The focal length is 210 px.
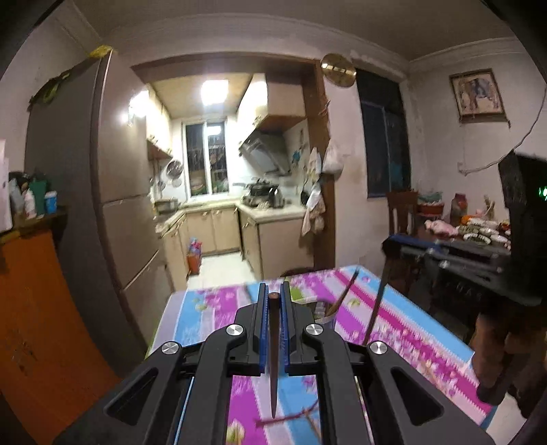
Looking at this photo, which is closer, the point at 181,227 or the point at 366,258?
the point at 366,258

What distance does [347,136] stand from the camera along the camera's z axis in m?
1.54

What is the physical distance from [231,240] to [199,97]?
7.201ft

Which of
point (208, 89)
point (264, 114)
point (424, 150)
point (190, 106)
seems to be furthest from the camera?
point (190, 106)

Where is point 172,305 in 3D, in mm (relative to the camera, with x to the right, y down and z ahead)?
(-347, 252, 643)

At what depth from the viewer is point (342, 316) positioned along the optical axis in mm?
550

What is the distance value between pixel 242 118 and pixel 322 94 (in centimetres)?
161.5

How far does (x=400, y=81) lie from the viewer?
1.66 m

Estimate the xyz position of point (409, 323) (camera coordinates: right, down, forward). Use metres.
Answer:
(0.382, 0.254, 0.459)

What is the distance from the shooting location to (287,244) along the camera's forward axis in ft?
6.29

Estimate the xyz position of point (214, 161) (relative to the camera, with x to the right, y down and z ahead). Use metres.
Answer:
(-1.018, -1.254, 3.458)

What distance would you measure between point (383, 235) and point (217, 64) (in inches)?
84.51

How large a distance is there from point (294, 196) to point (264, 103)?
1.12 m

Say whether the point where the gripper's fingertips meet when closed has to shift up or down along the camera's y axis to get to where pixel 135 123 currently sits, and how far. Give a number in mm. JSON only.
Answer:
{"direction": "up", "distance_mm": 629}

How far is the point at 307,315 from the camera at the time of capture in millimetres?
94

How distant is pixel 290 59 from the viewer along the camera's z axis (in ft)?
4.09

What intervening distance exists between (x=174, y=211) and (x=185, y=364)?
3.12 metres

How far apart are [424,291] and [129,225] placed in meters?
2.38

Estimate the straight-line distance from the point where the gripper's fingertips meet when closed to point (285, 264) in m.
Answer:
1.86

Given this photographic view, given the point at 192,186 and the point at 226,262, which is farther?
the point at 192,186

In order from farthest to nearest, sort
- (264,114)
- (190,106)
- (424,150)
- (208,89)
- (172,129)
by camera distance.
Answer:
1. (172,129)
2. (190,106)
3. (208,89)
4. (424,150)
5. (264,114)

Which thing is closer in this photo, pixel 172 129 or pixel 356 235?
pixel 356 235

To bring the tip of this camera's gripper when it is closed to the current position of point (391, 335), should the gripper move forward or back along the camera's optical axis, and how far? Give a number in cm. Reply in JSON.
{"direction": "forward", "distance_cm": 30.5}

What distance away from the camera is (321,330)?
7.9 cm

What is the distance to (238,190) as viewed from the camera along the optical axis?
357.3 cm

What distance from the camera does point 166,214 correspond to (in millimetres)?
2680

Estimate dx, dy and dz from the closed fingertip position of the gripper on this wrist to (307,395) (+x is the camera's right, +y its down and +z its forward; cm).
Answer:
(6.8, 28.1, 18.6)
